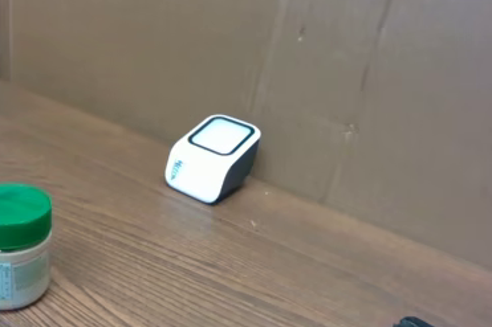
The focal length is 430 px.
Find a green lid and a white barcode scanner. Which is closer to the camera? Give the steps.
Green lid: at (8, 207), depth ~ 33.0 cm
White barcode scanner: at (211, 155), depth ~ 56.9 cm
Comparison: 33.0 < 56.9
Answer: green lid
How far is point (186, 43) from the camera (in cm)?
70.6
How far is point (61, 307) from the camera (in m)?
0.360
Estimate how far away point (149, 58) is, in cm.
75.8
